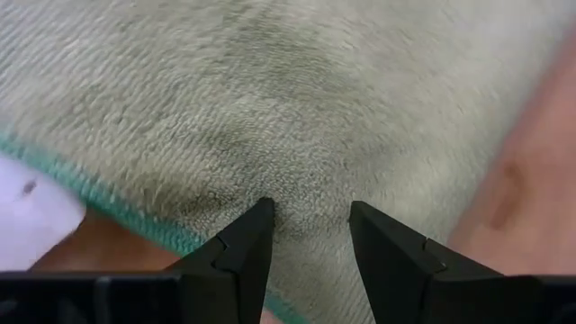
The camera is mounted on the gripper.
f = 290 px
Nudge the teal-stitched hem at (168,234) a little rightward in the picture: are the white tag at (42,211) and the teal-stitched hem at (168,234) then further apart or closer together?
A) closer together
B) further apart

B) further apart

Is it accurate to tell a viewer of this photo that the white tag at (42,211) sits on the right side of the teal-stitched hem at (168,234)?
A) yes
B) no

B) no

